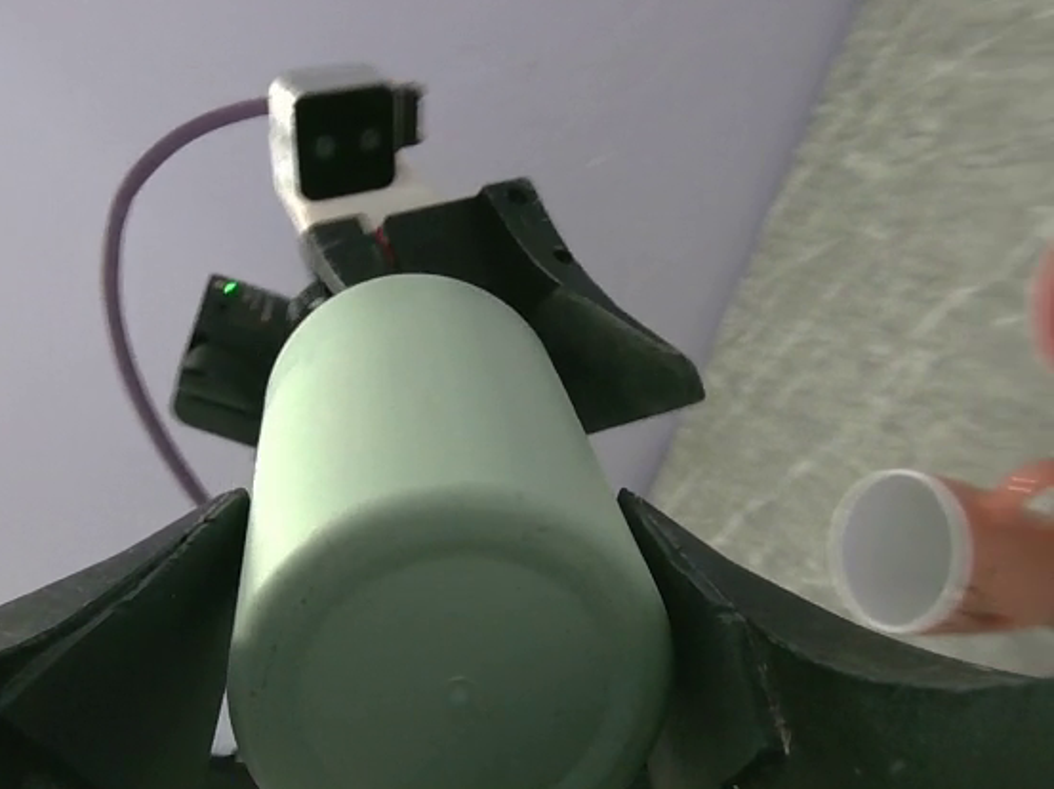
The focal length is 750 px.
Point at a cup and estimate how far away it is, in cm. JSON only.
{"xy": [932, 553], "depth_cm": 39.1}
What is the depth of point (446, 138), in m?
0.645
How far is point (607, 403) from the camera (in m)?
0.235
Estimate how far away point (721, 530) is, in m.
0.685
